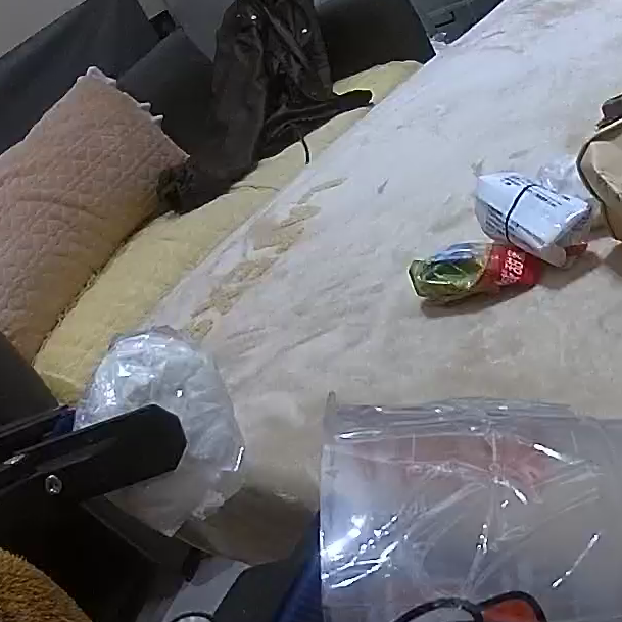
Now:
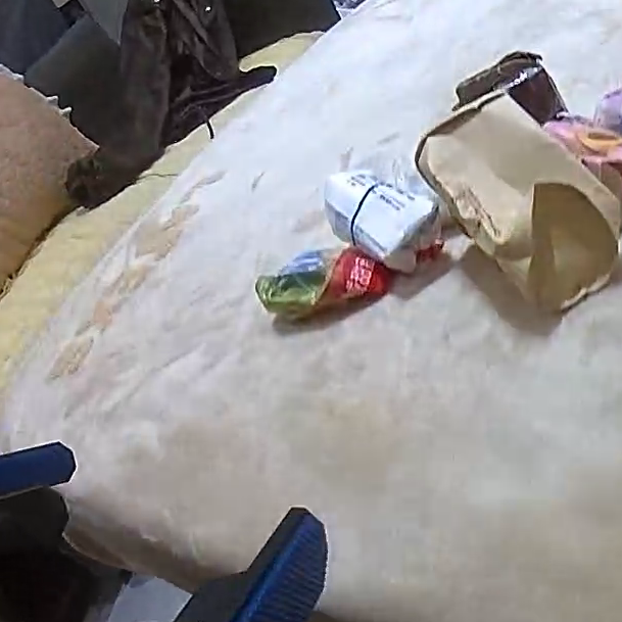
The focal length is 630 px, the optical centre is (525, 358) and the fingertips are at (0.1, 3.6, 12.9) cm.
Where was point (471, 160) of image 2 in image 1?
out of view
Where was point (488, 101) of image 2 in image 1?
out of view
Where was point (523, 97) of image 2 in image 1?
out of view
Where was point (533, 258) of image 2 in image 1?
out of view
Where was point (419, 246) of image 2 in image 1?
[569, 243]
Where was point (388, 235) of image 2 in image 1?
[545, 229]
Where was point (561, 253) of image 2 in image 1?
out of view
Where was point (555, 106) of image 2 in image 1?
out of view
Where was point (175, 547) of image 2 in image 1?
[317, 506]
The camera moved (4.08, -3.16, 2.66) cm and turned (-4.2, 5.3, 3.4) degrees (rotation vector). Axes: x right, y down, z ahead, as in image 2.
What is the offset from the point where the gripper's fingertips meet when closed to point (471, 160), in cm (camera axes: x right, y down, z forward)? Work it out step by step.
Same point in image 1: out of view, so can't triangulate
Depth ≈ 25.7 cm
Right of the camera ≈ -2.3 cm
Down from the camera ≈ -8.4 cm
Offset = (right, down, depth) - fingertips = (-2.3, -8.4, 25.7) - (0.1, 3.6, 12.9) = (-2.4, -12.0, 12.8) cm
Is that point where the fingertips would close? no
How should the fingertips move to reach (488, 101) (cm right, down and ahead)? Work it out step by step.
Same point in image 1: out of view, so can't triangulate
Depth ≈ 26.1 cm
Right of the camera ≈ -1.6 cm
Down from the camera ≈ -11.3 cm
Offset = (right, down, depth) - fingertips = (-1.6, -11.3, 26.1) - (0.1, 3.6, 12.9) = (-1.7, -14.9, 13.2) cm
Is that point where the fingertips would close? no
